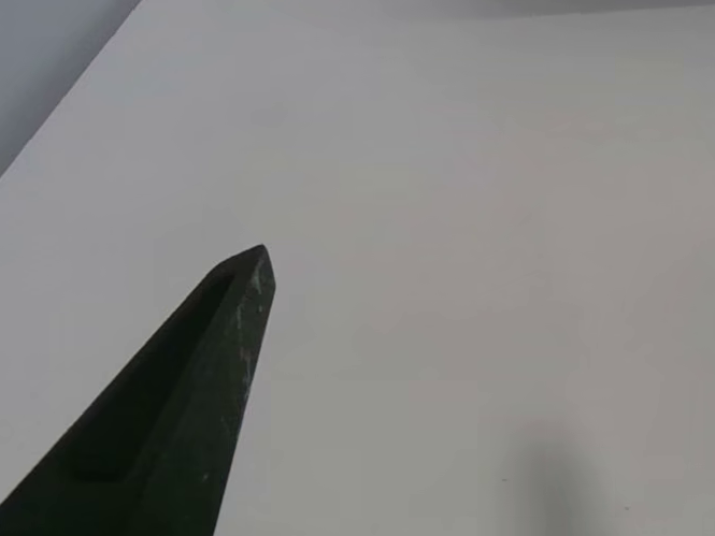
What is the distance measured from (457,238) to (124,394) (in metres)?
0.193

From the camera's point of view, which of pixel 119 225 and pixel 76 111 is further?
pixel 76 111

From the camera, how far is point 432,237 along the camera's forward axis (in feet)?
0.892

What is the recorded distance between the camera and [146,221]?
31.3cm

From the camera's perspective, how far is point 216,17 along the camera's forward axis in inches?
18.38

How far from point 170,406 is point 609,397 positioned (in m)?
0.152

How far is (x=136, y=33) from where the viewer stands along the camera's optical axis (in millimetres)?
468

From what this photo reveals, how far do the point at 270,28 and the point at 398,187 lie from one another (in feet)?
0.641

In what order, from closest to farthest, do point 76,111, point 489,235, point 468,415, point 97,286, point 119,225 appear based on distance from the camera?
point 468,415
point 489,235
point 97,286
point 119,225
point 76,111

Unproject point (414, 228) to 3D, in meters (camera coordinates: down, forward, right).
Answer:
(-0.016, 0.277, 0.024)

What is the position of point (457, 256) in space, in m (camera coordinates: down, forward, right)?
(-0.004, 0.261, 0.039)

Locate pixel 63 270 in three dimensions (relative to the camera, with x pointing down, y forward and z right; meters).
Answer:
(0.001, 0.299, -0.114)

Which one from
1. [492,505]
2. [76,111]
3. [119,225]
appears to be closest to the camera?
[492,505]

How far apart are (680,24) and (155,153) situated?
0.939ft

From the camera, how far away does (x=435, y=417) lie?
0.210 m

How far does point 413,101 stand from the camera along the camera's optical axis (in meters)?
0.351

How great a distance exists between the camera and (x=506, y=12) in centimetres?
41.0

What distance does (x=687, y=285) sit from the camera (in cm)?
22.8

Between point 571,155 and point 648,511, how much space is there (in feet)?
0.553

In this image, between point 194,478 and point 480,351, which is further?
point 480,351

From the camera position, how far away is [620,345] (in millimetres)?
215

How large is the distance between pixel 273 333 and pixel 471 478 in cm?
9.1
